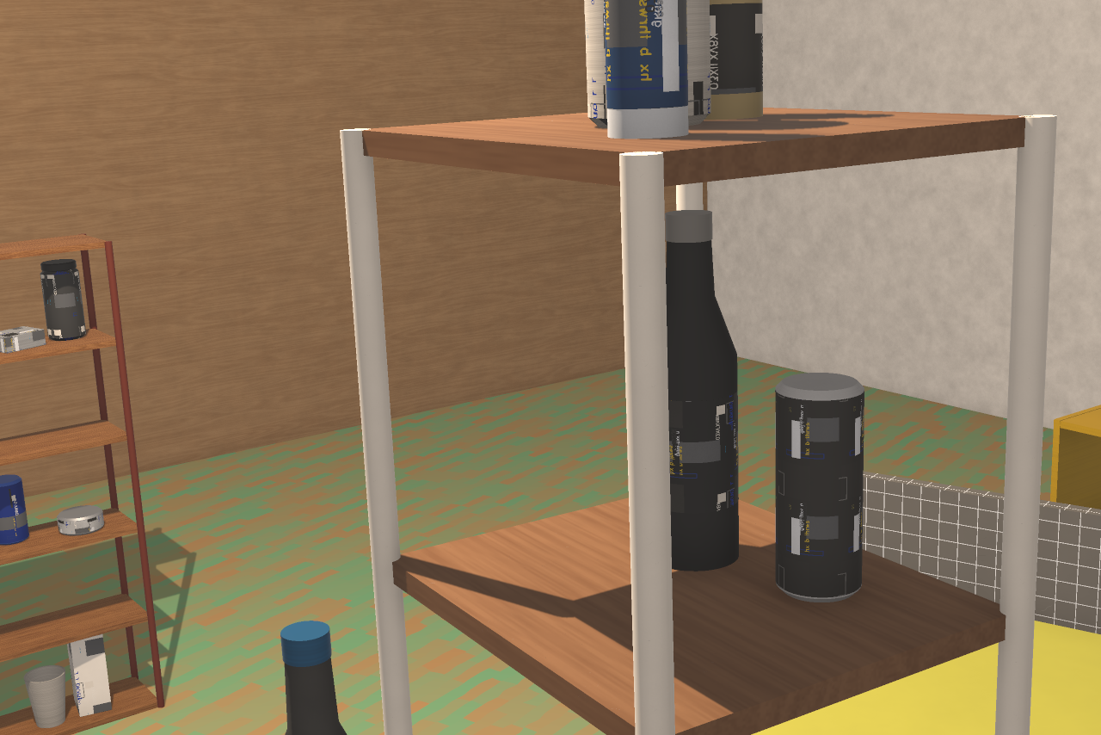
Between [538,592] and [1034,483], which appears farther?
[538,592]

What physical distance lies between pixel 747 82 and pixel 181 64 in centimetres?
368.9

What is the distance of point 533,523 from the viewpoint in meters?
1.01

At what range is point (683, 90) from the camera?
713mm

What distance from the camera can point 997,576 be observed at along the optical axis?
1549mm

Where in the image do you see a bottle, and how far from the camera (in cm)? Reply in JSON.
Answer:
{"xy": [699, 402], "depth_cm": 87.8}

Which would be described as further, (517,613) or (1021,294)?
(517,613)

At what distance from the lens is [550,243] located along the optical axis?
5151 mm

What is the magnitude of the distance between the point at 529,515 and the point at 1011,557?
3045 mm

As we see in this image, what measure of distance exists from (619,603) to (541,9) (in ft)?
14.25

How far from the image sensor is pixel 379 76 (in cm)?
462.5

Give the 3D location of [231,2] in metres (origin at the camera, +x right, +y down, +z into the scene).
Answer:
(-0.987, -1.131, 4.285)

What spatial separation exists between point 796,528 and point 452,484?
130.55 inches

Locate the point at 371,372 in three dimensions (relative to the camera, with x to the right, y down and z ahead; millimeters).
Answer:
(-118, 3, 910)

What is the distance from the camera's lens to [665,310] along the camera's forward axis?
63.5cm

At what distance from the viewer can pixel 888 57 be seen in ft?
15.47

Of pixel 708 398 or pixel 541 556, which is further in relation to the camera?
pixel 541 556

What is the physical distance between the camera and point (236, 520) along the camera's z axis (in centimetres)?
388.4
